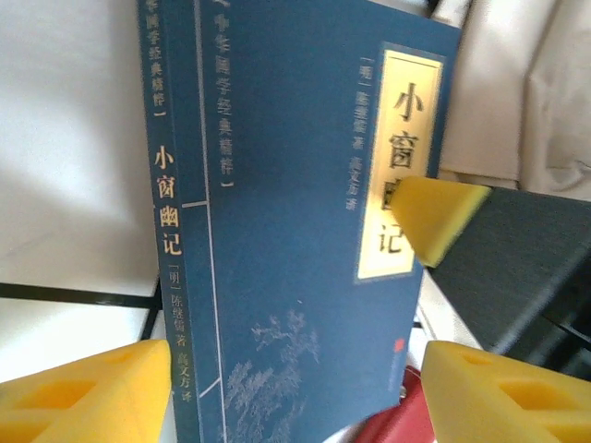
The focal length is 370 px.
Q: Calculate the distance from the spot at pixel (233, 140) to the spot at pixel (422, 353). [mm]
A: 182
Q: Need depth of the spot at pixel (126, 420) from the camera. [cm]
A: 7.1
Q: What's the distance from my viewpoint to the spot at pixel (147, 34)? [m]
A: 0.091
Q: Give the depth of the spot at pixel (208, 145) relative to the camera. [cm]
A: 10.1
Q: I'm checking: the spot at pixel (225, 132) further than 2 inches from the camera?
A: Yep.
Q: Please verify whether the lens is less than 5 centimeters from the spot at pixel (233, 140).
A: Nope.
